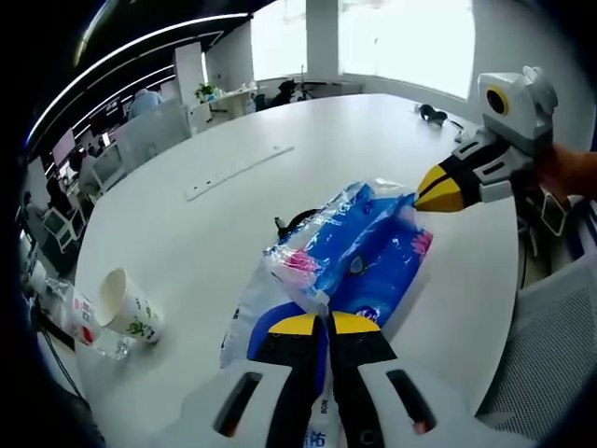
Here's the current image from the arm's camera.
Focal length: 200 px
Input: Who is nearer to the camera, pixel column 206, row 218 or pixel column 205, row 281? Format: JSON
Output: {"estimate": "pixel column 205, row 281"}
Input: closer one? pixel column 335, row 266 / pixel column 407, row 175
Format: JSON
Output: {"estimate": "pixel column 335, row 266"}
Input: Between pixel column 418, row 259 and pixel column 168, row 145, which is at greater depth? Format: JSON
Output: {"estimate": "pixel column 168, row 145"}
Input: the depth at pixel column 439, row 87 (cm)? Roughly is fine. Format: JSON
Output: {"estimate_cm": 139}
